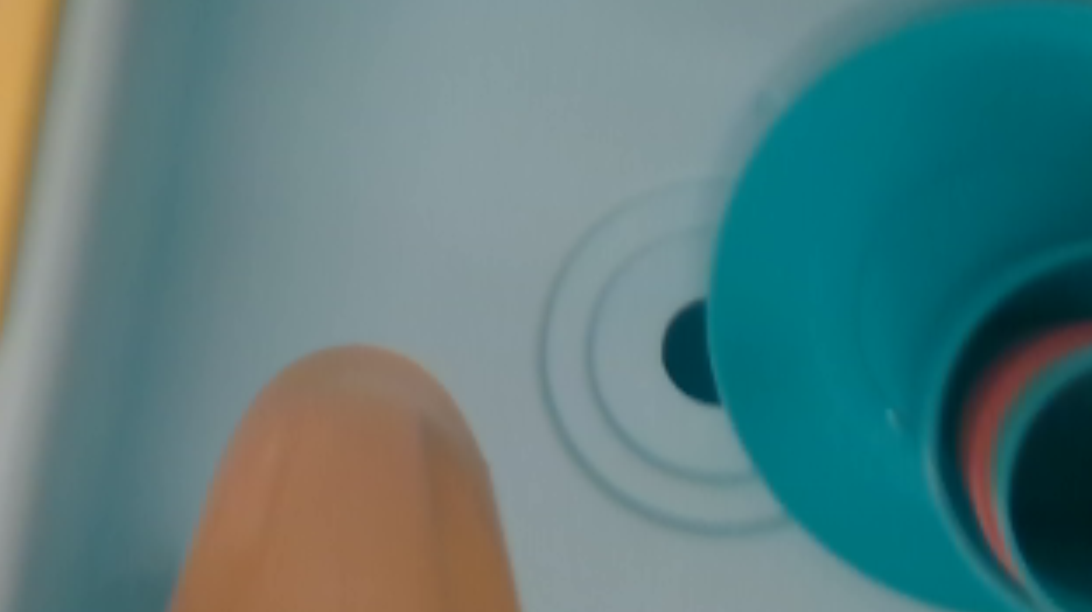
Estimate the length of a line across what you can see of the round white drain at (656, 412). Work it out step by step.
Real size ≈ 5.4 cm
Edge pixels: (619, 207), (677, 524)
Size in the image = sqrt((677 - 619)^2 + (524 - 207)^2) = 322 px
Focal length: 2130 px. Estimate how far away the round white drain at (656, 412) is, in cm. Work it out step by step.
Distance from the camera = focal length * real size / size in the image = 2130 * 5.4 / 322 = 35.7 cm
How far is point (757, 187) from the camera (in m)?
0.35
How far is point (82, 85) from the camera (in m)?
0.30
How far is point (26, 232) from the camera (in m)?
0.30
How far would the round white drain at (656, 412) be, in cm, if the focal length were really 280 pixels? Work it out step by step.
Distance from the camera = focal length * real size / size in the image = 280 * 5.4 / 322 = 4.7 cm
